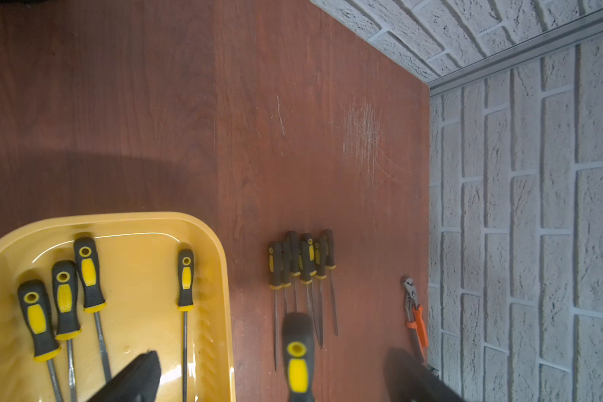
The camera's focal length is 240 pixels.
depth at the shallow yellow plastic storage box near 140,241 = 24.7 centimetres
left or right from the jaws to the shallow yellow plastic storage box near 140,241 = left
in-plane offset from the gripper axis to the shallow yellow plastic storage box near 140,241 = left by 13.6 centimetres, then down by 4.1 centimetres
